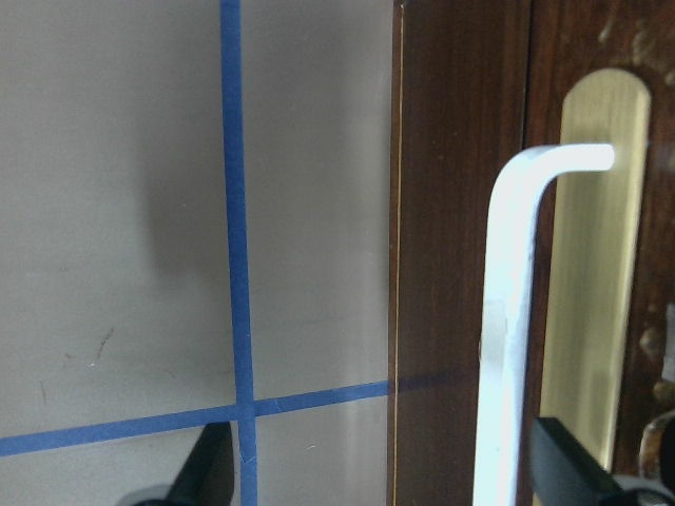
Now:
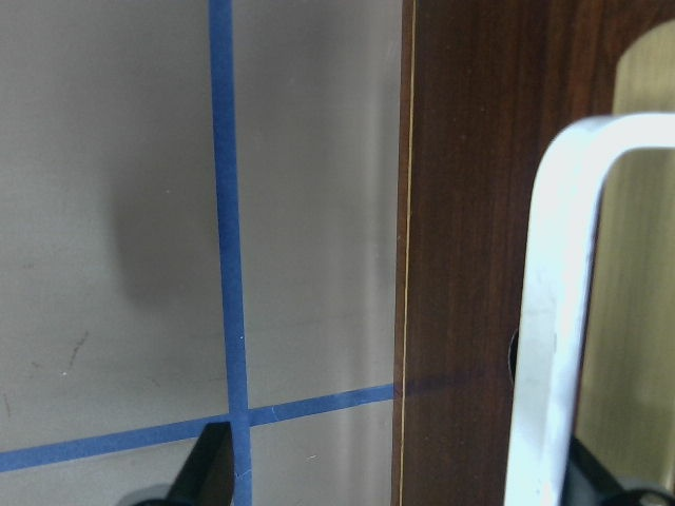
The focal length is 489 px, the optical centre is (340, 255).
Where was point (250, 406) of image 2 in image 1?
[256, 398]
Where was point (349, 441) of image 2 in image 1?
[347, 433]
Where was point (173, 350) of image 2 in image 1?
[187, 345]
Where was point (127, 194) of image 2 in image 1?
[149, 207]
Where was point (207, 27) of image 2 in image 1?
[219, 63]
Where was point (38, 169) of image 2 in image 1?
[74, 186]
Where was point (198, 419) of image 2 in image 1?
[209, 408]
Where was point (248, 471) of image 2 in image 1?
[253, 458]
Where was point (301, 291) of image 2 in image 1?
[301, 294]
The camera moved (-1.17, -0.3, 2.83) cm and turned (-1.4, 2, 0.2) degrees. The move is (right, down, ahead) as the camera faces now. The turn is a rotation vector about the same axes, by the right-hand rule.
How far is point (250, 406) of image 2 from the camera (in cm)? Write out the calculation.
Same point in image 1: (256, 398)
Lens distortion: small
With the camera's turn undone = (256, 398) rotated by (1.4, -2, -0.2) degrees = (239, 386)
Parallax in y = 386 − 406 = -20 px
Pixels from centre = 386 − 255 = 131 px
Depth = (focal length × move down − pixels from centre × move ahead) / parallax = (489 × (-0.3) − 131 × 2.83) / (-20) = (-146.7 − 370.73) / (-20) = -517.43 / (-20) = 25.9 cm
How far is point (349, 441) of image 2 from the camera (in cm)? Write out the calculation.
Same point in image 1: (347, 433)
Lens distortion: small
With the camera's turn undone = (347, 433) rotated by (1.4, -2, -0.2) degrees = (331, 420)
Parallax in y = 420 − 441 = -21 px
Pixels from centre = 420 − 255 = 165 px
Depth = (focal length × move down − pixels from centre × move ahead) / parallax = (489 × (-0.3) − 165 × 2.83) / (-21) = (-146.7 − 466.95) / (-21) = -613.65 / (-21) = 29.2 cm
